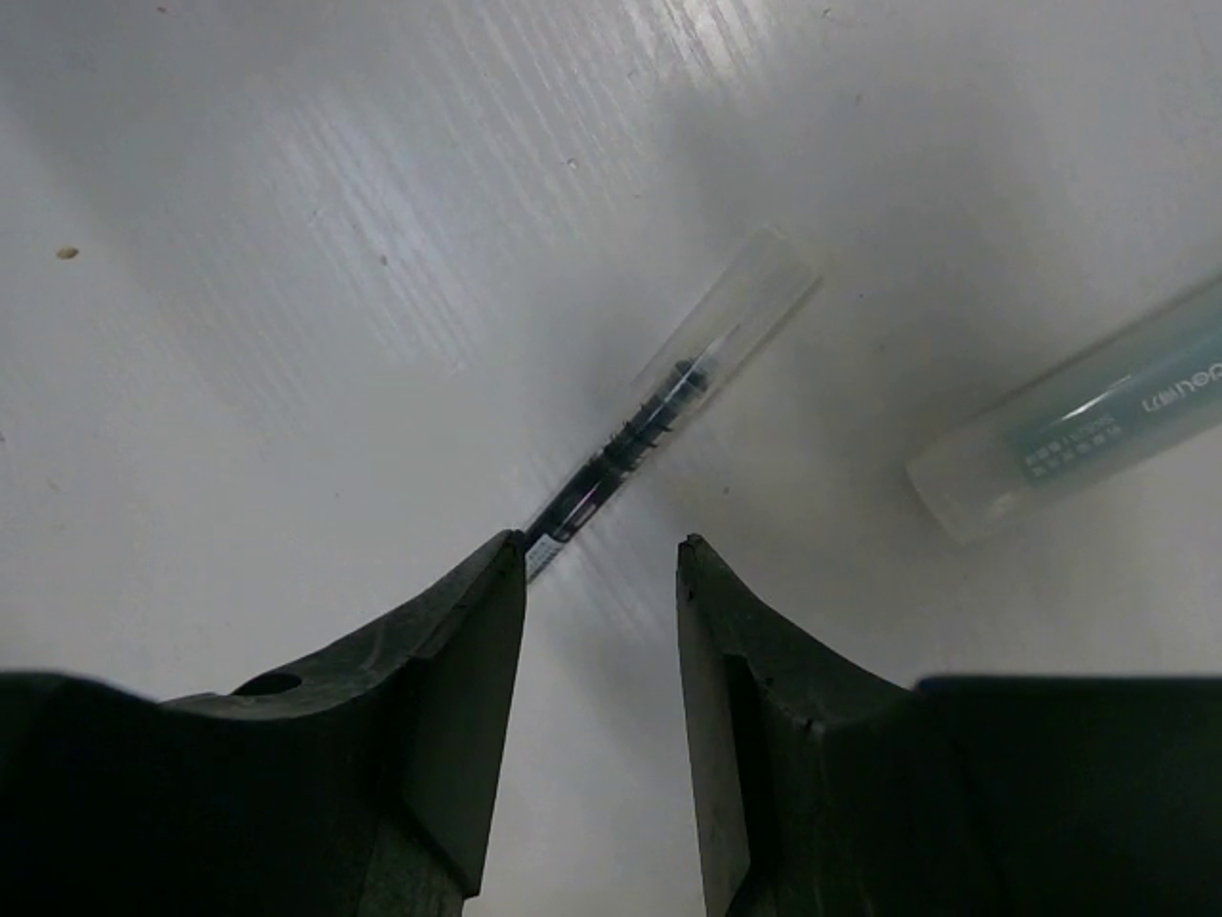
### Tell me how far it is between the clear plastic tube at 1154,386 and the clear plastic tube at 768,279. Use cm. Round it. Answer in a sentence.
Taking depth into account, the clear plastic tube at 1154,386 and the clear plastic tube at 768,279 are 7 centimetres apart.

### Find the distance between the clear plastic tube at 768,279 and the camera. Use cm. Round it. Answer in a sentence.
The z-distance from the camera to the clear plastic tube at 768,279 is 15 centimetres.

